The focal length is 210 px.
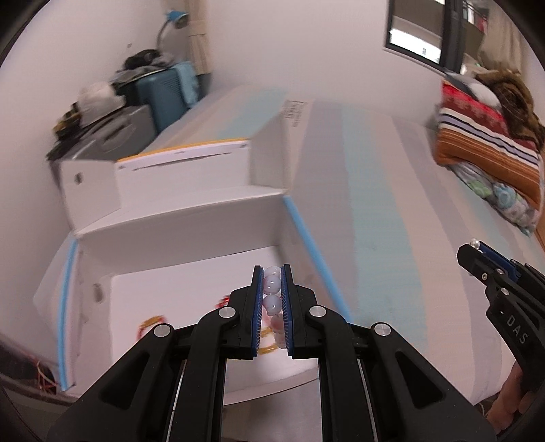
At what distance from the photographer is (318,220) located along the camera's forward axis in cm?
43.1

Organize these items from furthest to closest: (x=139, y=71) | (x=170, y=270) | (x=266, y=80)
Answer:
(x=266, y=80) > (x=139, y=71) > (x=170, y=270)

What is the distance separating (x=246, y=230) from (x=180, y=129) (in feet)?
2.003

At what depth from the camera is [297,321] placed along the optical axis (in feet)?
0.237

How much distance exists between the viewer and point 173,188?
45.4 cm

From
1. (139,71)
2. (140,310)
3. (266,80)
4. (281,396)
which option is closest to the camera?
(281,396)

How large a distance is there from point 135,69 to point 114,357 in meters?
1.030

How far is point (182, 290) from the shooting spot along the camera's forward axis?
305mm

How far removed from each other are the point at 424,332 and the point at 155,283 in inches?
18.92

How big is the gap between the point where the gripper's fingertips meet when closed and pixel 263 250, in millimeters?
240

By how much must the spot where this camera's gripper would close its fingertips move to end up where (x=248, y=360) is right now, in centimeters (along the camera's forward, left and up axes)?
(11.2, 3.0, -15.4)

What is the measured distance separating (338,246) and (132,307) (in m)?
0.387

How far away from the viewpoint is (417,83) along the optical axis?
0.763 meters

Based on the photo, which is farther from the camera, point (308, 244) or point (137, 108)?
point (137, 108)

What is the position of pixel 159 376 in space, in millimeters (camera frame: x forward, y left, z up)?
(43, 33, -45)

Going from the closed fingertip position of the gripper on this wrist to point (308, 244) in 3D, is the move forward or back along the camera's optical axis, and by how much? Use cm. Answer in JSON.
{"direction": "forward", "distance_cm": 11.0}

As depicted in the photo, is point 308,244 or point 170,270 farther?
point 170,270

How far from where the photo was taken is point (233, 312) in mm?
76

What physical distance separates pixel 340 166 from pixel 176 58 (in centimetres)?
103.6

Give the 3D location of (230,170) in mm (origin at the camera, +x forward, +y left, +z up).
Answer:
(486, 96, 128)

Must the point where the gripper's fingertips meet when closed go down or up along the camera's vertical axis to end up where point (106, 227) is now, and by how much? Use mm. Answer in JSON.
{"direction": "up", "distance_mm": 29}

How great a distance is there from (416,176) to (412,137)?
379 millimetres

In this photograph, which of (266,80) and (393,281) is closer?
(393,281)

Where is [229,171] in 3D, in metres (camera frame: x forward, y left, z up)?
(0.486, 0.099, 0.126)

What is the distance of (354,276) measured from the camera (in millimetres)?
339

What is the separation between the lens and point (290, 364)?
0.243 meters

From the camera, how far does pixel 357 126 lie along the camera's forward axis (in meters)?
0.815
